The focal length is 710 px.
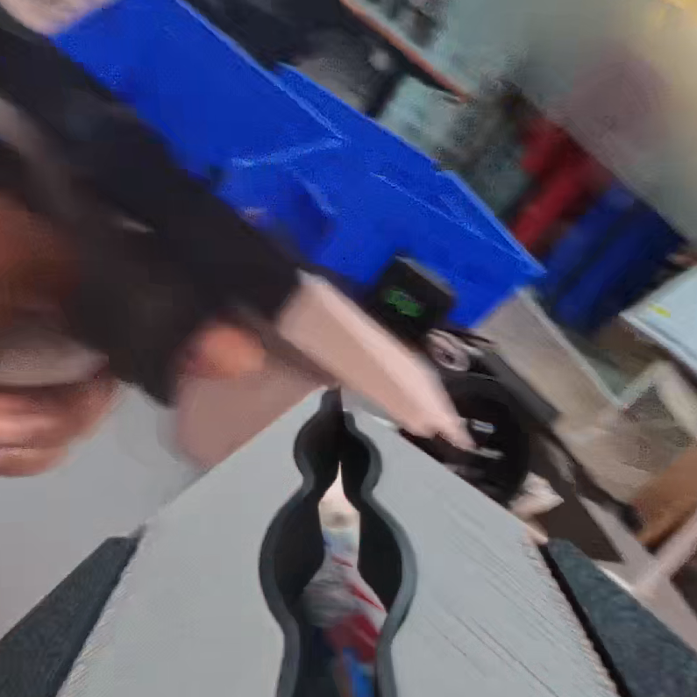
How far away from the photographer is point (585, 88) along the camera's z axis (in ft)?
17.07

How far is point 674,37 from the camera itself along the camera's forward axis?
481.2 centimetres

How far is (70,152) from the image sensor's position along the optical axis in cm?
16.0

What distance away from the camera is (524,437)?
0.68m

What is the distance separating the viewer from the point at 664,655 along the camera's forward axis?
7.3 centimetres

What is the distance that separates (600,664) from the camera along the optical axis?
72 mm

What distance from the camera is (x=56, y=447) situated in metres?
0.20
